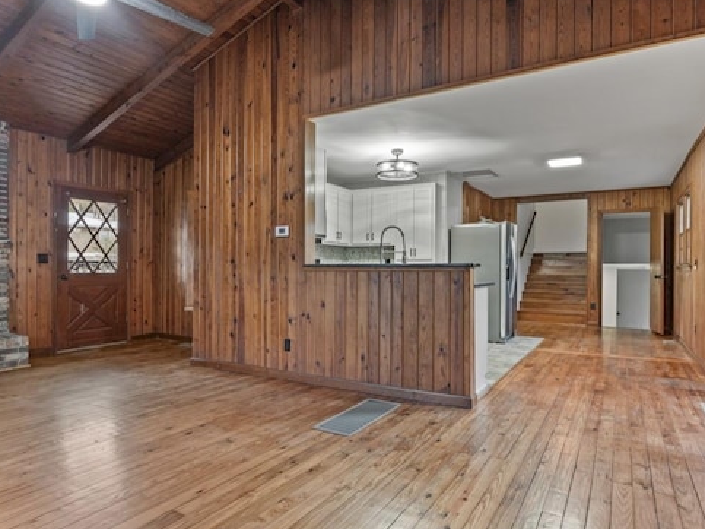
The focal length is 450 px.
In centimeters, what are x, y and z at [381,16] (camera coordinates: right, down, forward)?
(24, -208, 380)

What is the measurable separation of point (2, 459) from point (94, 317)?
3.88 metres

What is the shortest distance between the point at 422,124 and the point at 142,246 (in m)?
4.47

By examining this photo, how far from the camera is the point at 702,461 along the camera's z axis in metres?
2.50

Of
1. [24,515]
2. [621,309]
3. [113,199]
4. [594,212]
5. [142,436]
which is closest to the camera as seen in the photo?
[24,515]

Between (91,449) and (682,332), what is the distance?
22.5 ft

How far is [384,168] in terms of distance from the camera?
4.91 m

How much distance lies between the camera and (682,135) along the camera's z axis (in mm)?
4869

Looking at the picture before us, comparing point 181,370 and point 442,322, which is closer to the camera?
point 442,322

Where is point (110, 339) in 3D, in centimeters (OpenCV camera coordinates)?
(-338, 105, 609)

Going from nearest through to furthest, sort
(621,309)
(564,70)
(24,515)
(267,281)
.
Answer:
1. (24,515)
2. (564,70)
3. (267,281)
4. (621,309)

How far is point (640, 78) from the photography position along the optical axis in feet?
11.2

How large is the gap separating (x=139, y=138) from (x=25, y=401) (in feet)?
12.6

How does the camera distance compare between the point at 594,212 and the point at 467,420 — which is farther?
the point at 594,212

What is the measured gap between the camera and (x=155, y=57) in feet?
15.2

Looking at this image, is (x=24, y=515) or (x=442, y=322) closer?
(x=24, y=515)

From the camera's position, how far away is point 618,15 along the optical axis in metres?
2.95

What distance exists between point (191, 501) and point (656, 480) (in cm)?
223

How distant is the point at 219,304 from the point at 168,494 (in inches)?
110

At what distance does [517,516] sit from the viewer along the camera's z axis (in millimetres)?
1916

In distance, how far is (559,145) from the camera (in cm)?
519

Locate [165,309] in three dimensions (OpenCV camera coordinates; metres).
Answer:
(-2.82, 0.67, 6.63)

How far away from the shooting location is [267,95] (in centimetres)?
441
